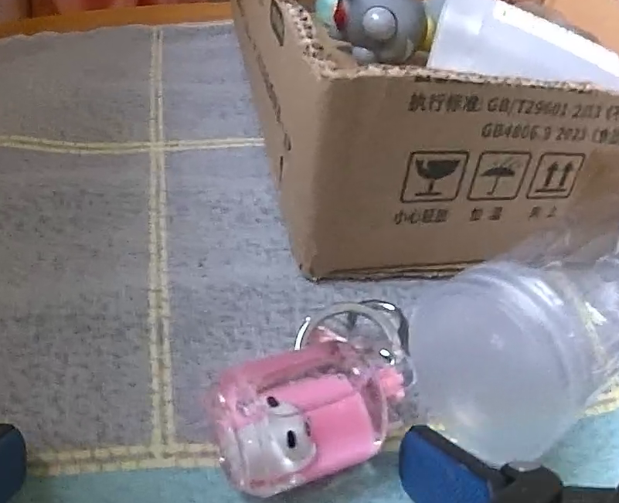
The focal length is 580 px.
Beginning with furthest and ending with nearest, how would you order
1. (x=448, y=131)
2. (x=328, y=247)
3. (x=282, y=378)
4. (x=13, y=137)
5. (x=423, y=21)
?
1. (x=423, y=21)
2. (x=13, y=137)
3. (x=328, y=247)
4. (x=448, y=131)
5. (x=282, y=378)

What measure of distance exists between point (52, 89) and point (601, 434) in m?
0.291

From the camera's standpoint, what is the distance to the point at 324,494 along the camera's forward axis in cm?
14.0

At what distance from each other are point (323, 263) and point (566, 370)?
0.286ft

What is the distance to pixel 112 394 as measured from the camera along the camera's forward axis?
15.2 centimetres

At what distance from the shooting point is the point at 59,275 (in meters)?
0.180

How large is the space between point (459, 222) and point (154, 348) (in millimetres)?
105

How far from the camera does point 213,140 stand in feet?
0.828

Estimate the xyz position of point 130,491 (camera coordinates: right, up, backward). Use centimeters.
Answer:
(-4.4, -6.1, -13.2)

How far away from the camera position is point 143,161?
0.767 ft

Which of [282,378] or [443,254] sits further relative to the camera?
[443,254]

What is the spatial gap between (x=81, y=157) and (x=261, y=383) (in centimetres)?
14.7

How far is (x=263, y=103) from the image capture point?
0.238 metres

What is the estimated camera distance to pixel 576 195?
7.47 inches

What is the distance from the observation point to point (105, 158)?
9.10 inches

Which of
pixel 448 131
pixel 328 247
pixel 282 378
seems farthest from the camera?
pixel 328 247

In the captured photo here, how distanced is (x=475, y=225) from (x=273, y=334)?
7.6cm

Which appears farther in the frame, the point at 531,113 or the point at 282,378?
the point at 531,113

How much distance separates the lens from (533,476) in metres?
0.091

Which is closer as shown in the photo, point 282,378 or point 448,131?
point 282,378

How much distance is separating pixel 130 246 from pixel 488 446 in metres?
0.134

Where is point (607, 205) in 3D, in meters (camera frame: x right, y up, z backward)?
(0.113, 0.019, -0.197)

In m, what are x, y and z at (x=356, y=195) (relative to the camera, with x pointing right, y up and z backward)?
(0.014, 0.017, -0.169)
